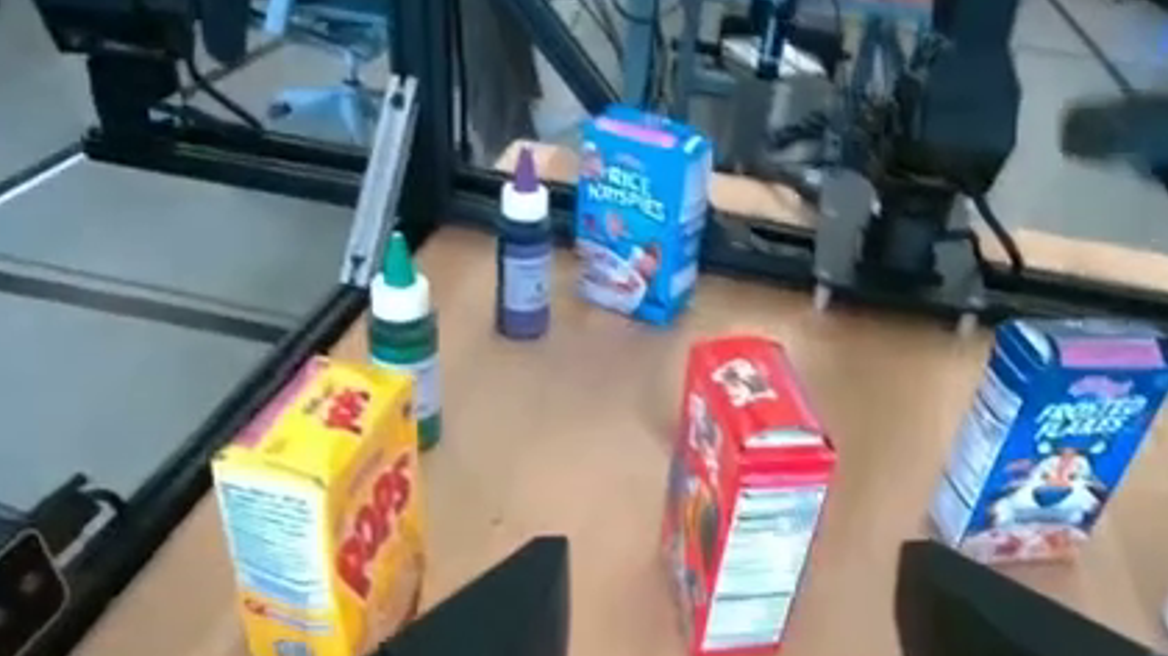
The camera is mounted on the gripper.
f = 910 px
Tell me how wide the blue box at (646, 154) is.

8.3 centimeters

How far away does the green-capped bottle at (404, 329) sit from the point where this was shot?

43.9 centimeters

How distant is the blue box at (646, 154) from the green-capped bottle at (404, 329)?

20.1 centimeters

